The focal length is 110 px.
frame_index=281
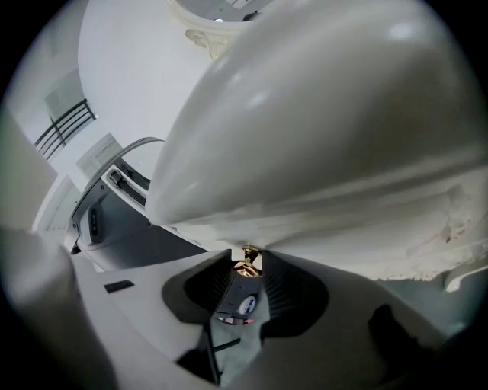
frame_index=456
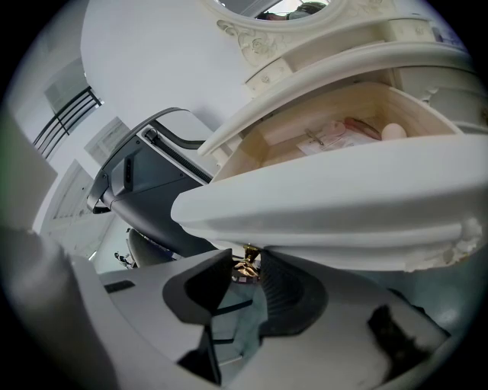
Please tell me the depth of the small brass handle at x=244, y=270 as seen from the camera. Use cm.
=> 9.7 cm
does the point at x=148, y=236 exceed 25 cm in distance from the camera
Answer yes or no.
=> yes
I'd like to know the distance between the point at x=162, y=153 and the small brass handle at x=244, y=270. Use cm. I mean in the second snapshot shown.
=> 53.2 cm
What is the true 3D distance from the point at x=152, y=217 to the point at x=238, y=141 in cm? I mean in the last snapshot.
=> 43.5 cm
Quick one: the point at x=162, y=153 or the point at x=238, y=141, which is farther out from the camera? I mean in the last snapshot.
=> the point at x=162, y=153
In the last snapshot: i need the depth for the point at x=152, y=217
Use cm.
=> 37.8 cm
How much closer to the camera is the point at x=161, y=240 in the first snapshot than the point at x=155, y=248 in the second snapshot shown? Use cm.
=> 7.5 cm
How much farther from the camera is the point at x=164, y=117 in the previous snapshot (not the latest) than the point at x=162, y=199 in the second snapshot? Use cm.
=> 11.7 cm
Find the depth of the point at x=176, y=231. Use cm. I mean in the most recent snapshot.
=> 43.3 cm
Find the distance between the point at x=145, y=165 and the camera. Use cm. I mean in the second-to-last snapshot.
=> 37.7 cm
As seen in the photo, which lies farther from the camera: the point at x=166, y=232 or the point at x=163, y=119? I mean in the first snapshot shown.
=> the point at x=163, y=119
